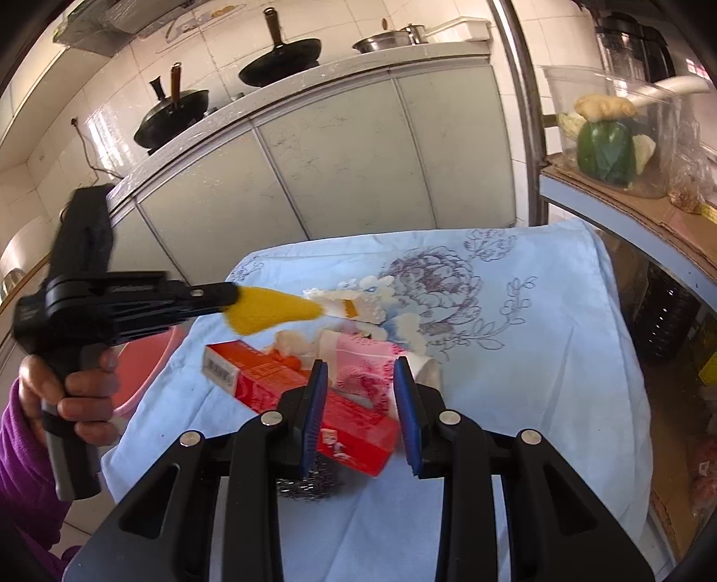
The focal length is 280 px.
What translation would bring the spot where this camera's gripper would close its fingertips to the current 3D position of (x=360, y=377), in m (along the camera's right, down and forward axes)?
(-0.001, 0.021, 0.057)

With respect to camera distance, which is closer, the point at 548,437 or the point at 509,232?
the point at 548,437

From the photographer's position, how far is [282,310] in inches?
8.46

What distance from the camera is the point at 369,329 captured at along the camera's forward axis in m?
0.257

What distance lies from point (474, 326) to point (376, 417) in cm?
11.6

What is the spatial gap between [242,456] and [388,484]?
128 mm

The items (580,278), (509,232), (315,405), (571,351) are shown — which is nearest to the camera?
(315,405)

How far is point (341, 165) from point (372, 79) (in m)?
0.268

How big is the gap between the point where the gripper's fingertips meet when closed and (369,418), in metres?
0.047

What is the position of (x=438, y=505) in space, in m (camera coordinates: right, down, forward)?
(0.048, 0.126, 0.125)

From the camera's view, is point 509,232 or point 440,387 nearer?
point 440,387

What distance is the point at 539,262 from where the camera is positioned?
0.220 m

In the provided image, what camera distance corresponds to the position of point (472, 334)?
212 millimetres

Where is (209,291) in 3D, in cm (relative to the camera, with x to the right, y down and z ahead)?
(-11.2, -0.3, 18.4)

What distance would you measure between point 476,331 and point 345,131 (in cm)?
64.4

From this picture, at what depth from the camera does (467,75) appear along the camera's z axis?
0.606 m

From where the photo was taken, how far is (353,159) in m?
0.691

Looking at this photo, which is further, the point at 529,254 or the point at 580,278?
the point at 529,254

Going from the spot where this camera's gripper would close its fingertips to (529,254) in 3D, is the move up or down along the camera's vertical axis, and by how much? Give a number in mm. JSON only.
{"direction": "up", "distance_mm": 77}

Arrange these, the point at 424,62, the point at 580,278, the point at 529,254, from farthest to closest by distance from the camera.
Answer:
the point at 424,62 → the point at 529,254 → the point at 580,278

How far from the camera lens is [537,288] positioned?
211 millimetres

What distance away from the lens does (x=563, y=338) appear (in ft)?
0.555

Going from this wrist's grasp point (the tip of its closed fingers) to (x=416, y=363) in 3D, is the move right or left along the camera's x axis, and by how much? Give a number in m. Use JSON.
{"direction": "right", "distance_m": 0.034}

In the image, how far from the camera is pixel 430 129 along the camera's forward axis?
27.19 inches

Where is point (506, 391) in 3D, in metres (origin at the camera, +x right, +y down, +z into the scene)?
(0.103, 0.068, 0.166)

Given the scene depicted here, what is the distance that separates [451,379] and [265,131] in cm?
68.8

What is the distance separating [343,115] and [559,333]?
2.285 feet
